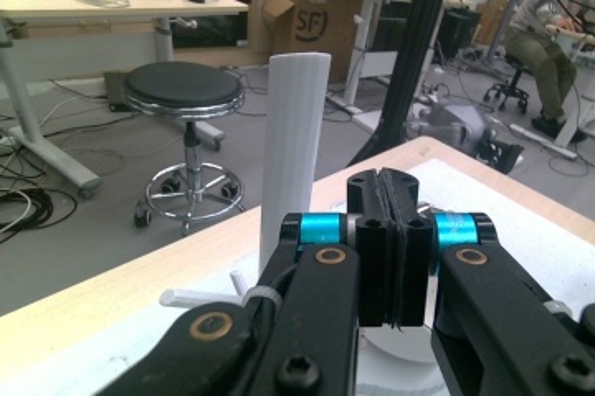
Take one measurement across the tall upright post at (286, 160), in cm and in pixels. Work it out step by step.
True size ~ 2.0 cm
Opposite edges: (264, 158), (315, 164)
Apparent size = sqrt((315 - 264)**2 + (164 - 158)**2) = 51 px
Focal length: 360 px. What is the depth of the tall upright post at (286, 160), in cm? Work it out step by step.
Distance from the camera = focal length * true size / apparent size = 360 * 2.0 / 51 = 14.1 cm
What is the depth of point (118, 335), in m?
0.287
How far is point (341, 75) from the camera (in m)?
2.760
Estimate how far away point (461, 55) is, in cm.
417.5
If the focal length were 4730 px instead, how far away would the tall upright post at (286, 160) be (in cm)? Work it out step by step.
Distance from the camera = focal length * true size / apparent size = 4730 * 2.0 / 51 = 185.5 cm
